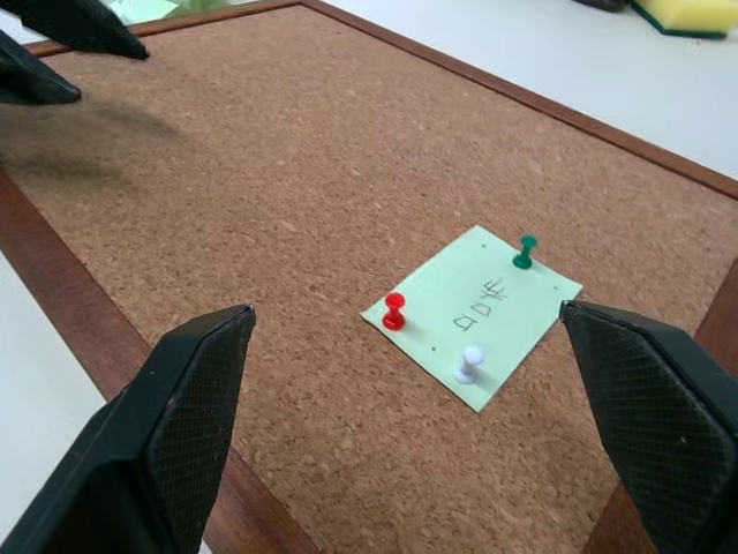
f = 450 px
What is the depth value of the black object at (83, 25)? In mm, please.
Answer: 194
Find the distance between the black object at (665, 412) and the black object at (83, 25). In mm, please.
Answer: 247
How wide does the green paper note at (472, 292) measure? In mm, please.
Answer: 50
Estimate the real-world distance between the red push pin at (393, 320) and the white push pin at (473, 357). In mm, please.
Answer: 32
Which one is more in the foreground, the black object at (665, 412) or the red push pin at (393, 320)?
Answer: black object
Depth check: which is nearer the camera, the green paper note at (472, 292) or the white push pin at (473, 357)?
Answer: white push pin
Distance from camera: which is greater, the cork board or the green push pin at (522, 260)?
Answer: cork board
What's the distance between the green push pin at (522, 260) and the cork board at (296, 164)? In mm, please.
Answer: 113
